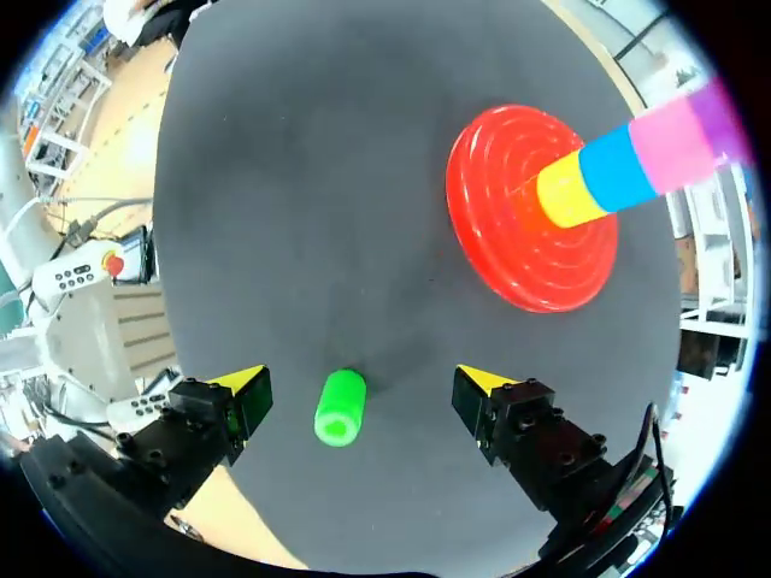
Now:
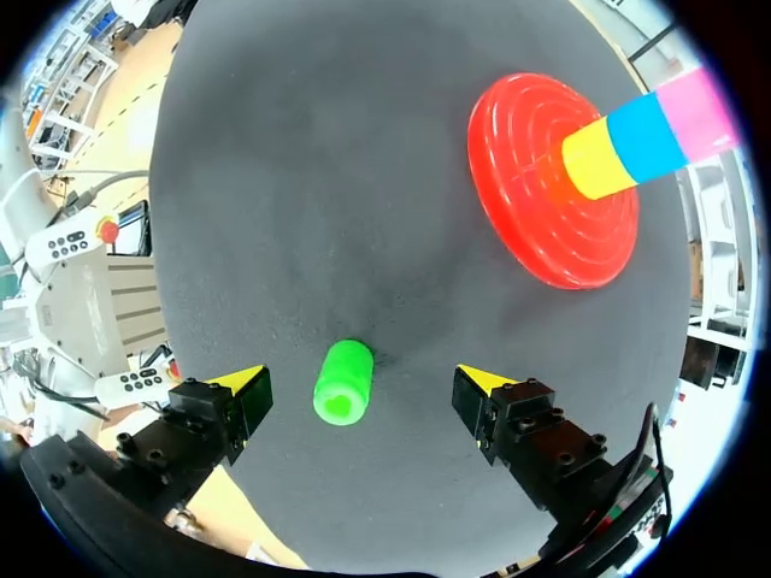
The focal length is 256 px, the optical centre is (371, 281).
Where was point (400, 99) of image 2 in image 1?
[384, 139]
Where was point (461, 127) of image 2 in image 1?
[442, 164]
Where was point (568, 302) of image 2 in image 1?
[546, 322]
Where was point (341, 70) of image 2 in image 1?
[329, 110]
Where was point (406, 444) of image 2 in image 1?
[399, 457]
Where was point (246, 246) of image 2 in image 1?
[247, 282]
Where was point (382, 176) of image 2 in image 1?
[368, 217]
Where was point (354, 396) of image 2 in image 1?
[349, 421]
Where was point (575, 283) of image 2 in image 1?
[550, 308]
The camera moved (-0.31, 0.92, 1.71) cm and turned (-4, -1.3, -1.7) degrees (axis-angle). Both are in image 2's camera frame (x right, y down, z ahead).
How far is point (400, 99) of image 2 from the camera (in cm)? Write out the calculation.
Same point in image 1: (384, 139)
Lens distortion: too large to triangulate
Estimated depth: about 13.6 cm
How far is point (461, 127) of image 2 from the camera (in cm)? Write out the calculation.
Same point in image 1: (442, 164)
Lens distortion: too large to triangulate
Estimated depth: about 13.6 cm
